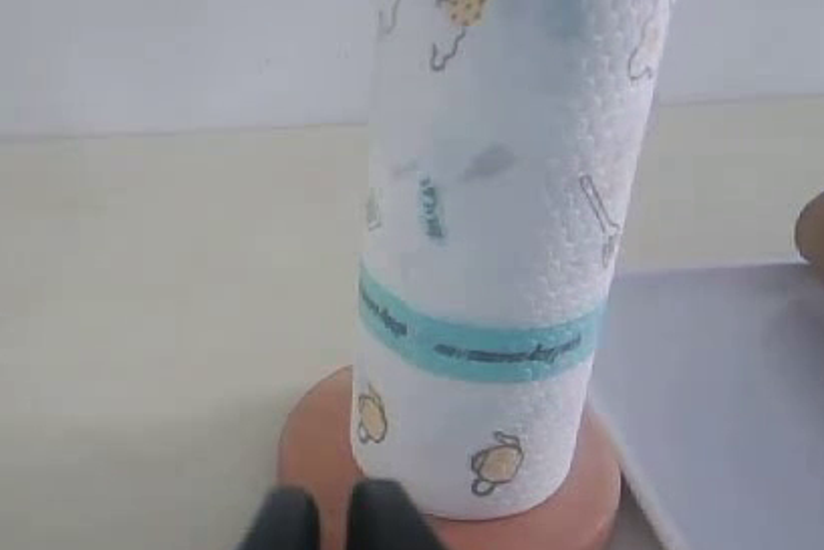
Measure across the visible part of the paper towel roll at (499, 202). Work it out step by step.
Real span: about 7.2 cm
Opposite edges: (367, 194), (626, 211)
Span in the image = sqrt((626 - 367)^2 + (211 - 194)^2) = 260 px
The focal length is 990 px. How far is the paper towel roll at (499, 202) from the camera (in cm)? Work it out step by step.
Distance = focal length * real span / span in the image = 990 * 7.2 / 260 = 27.4 cm
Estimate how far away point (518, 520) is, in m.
0.351
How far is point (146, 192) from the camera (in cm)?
60.2
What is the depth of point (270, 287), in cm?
51.5
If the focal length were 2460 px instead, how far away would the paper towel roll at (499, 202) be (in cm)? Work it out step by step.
Distance = focal length * real span / span in the image = 2460 * 7.2 / 260 = 68.1 cm
